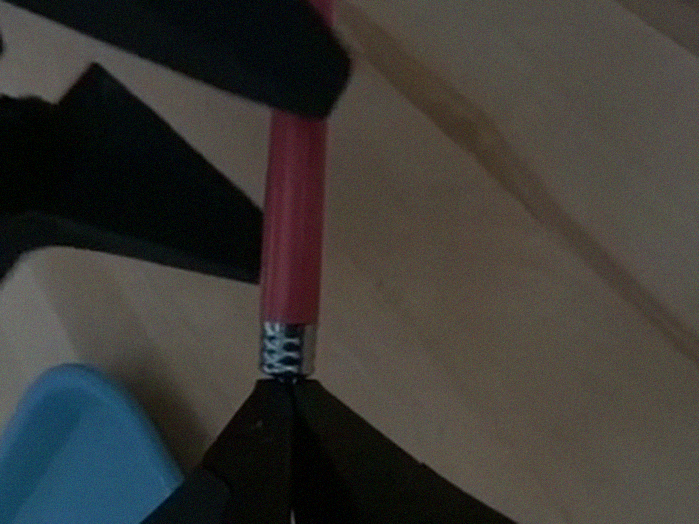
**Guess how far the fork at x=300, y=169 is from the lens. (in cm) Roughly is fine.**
11 centimeters

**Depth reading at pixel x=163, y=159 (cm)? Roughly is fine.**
15 centimeters

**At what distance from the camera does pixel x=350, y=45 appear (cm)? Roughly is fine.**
21 centimeters

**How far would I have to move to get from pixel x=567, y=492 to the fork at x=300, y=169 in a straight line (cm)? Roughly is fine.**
12 centimeters

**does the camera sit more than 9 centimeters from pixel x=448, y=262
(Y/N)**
Y

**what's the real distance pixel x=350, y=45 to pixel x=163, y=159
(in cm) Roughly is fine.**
8 centimeters

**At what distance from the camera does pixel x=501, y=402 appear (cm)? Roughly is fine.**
18 centimeters

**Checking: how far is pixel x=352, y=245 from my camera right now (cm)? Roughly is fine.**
21 centimeters

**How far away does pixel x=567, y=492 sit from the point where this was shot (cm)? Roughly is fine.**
17 centimeters

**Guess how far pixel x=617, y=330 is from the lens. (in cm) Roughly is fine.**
17 centimeters

